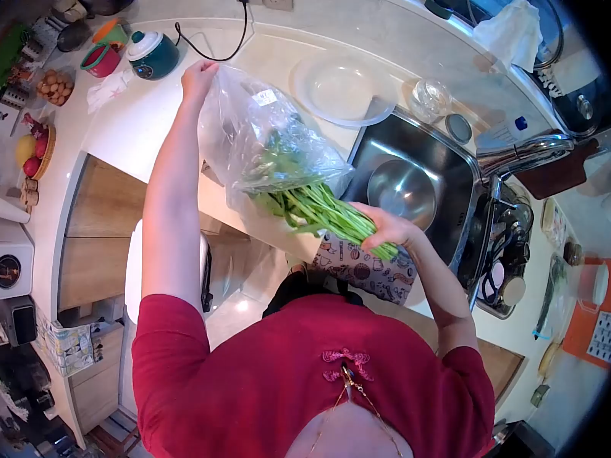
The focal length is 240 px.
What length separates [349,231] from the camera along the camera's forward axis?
0.417m

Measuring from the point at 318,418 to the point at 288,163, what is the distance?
0.315 meters

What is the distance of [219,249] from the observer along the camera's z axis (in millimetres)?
1334

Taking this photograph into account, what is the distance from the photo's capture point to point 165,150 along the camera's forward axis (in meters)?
0.278

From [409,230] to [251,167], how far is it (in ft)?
0.952

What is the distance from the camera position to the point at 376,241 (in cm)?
40.2

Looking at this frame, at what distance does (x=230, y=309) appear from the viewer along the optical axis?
128.1 centimetres

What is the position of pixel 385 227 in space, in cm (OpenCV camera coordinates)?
(14.2, -0.3, 40.0)

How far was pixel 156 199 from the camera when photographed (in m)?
0.243

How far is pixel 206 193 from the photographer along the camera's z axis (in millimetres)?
508

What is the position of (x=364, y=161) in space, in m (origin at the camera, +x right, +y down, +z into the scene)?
(0.201, -0.224, 0.742)

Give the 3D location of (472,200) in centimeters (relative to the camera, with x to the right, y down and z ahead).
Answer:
(51.5, -8.5, 57.8)

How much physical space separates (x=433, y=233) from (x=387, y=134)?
363 millimetres

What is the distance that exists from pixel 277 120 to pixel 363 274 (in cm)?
37.6

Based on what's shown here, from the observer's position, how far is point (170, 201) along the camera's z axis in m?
0.250

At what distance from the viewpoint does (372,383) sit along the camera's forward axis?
0.190 m

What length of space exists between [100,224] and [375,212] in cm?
108.3
